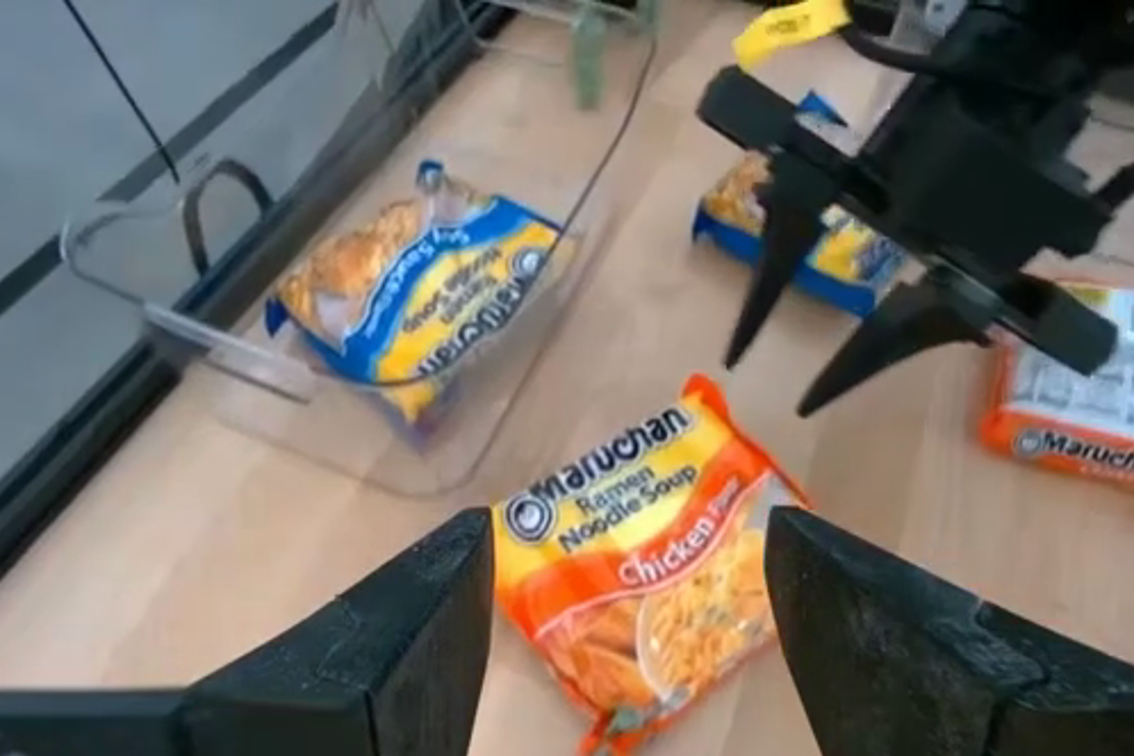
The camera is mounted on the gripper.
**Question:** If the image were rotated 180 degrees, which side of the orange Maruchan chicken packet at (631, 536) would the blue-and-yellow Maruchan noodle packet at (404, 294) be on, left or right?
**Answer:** right

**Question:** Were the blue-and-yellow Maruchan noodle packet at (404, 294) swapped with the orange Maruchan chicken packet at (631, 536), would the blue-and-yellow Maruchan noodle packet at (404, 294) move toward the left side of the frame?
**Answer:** no

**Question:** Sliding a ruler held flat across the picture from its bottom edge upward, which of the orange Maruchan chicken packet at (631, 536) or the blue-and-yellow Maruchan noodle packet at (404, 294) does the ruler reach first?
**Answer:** the orange Maruchan chicken packet

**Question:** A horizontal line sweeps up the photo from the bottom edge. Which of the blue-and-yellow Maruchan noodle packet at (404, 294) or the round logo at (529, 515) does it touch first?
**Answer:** the round logo

